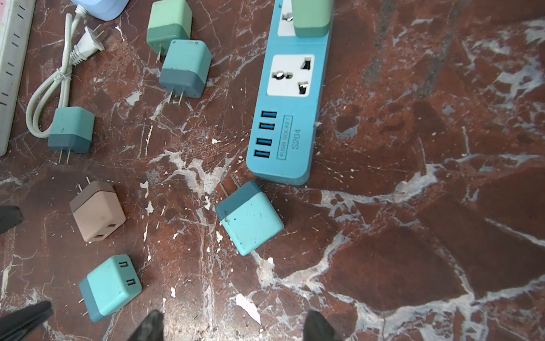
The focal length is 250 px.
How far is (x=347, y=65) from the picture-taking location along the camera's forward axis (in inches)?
9.41

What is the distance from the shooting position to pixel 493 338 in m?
0.19

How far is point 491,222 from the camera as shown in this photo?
0.20 metres

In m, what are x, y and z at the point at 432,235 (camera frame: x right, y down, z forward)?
(0.114, 0.045, 0.205)

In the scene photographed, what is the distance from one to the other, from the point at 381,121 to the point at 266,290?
163mm

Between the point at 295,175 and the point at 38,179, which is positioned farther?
the point at 38,179

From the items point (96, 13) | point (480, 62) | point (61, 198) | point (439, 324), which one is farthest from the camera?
point (96, 13)

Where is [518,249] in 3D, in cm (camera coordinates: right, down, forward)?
(16.0, 5.0, 19.7)

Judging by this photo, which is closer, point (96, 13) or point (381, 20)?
point (381, 20)

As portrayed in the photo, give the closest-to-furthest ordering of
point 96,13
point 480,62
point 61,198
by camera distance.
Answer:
point 480,62 < point 61,198 < point 96,13

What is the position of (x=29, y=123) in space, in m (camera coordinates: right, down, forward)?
(-0.315, -0.058, 0.281)

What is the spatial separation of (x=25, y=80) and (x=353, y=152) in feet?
1.47

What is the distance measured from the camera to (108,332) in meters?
0.23

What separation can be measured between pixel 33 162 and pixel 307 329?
1.260 ft

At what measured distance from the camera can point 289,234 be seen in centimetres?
22.0

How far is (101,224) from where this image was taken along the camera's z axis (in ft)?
0.73

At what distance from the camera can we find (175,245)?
0.23m

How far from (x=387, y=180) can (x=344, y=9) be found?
151 mm

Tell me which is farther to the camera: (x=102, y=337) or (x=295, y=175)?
(x=102, y=337)

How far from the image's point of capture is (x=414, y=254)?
205mm

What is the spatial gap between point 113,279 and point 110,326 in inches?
2.38

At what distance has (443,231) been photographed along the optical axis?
0.672ft

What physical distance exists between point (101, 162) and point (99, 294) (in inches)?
5.36
